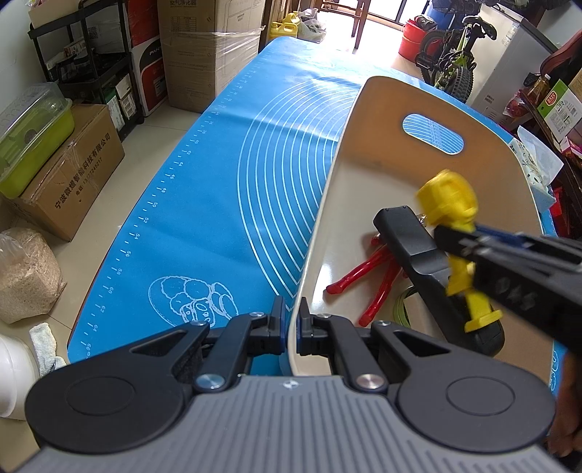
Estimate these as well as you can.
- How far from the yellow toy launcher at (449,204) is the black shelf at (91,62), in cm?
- The estimated distance from the yellow toy launcher at (449,204) to the black shelf at (91,62) is 102.4 centimeters.
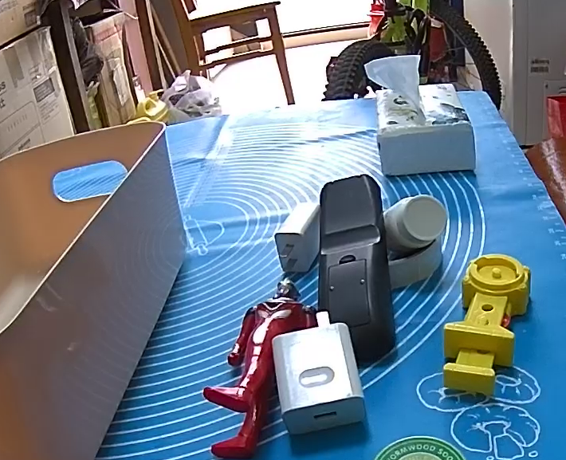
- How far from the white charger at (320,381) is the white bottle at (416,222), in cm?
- The estimated distance from the white charger at (320,381) to the white bottle at (416,222) is 14.5 centimeters.
